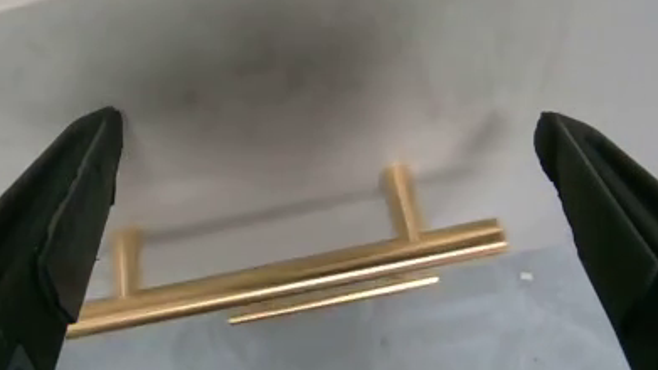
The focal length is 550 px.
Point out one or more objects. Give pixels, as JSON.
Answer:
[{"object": "handle", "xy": [295, 271]}]

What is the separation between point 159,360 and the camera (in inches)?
25.44

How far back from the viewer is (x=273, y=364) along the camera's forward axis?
631 millimetres

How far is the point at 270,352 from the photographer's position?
635 millimetres

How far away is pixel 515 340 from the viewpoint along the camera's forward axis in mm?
609

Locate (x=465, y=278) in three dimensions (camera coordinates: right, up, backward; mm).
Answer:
(149, -102, -629)

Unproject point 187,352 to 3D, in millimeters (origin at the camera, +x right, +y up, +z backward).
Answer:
(-166, -194, -646)

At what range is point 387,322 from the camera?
629mm

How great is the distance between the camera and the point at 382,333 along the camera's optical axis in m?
0.626

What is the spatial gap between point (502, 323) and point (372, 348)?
14.2 centimetres

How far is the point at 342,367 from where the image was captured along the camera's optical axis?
0.621m

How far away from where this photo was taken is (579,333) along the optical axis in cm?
60.4
